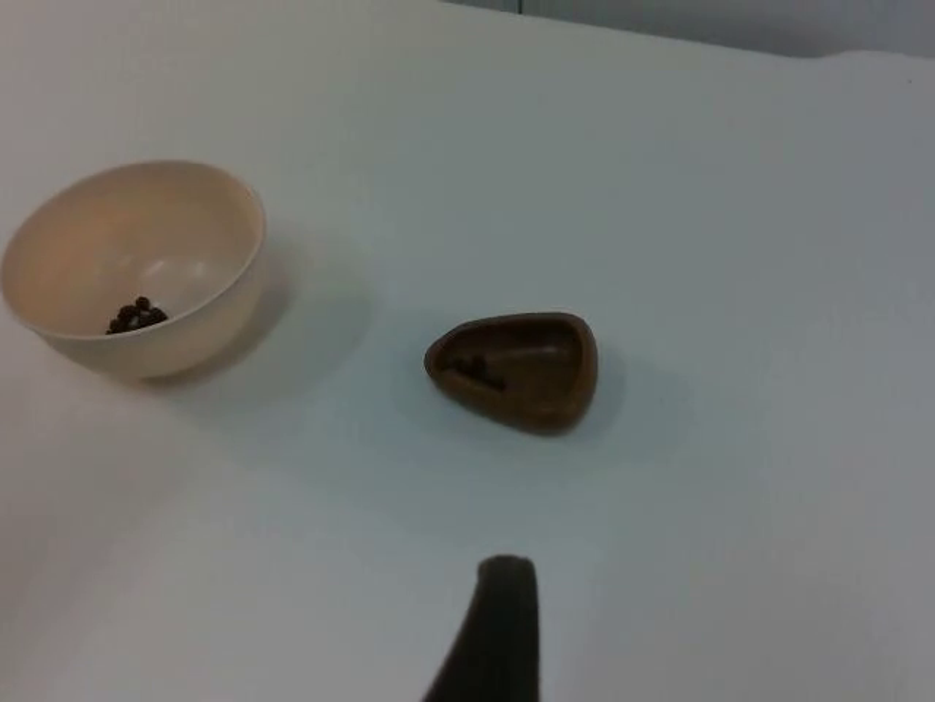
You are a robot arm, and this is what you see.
how long the cup at (519, 370) is? Answer in mm.
91mm.
What depth does the camera see the bowl at (145, 220) at? Answer in mm.
558mm.
